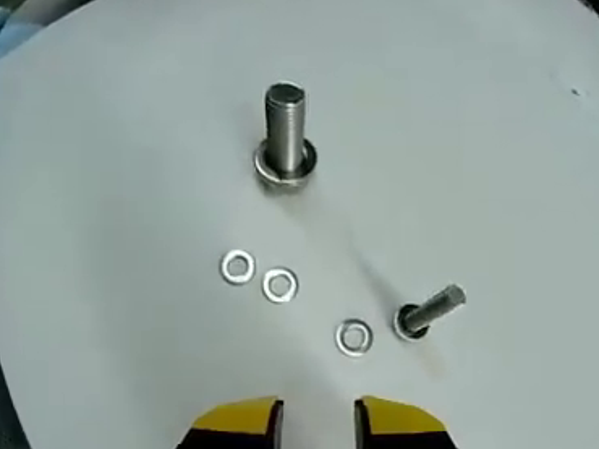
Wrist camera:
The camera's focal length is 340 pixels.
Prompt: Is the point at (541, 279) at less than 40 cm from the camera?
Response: yes

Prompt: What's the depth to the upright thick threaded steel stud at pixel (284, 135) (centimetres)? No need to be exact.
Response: 17 cm

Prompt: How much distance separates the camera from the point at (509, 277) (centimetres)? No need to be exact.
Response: 18 cm

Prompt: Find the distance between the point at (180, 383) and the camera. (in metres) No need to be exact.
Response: 0.15 m

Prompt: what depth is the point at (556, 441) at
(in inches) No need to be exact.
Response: 5 in

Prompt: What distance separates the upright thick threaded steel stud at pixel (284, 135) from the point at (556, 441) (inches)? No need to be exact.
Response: 10 in

